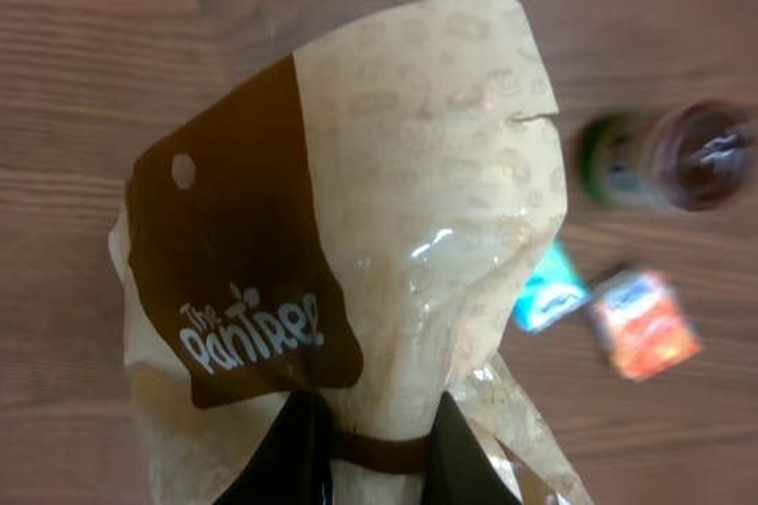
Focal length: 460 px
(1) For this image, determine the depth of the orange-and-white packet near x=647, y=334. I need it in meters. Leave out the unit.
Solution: 0.337
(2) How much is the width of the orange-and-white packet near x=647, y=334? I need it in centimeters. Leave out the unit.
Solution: 6.2
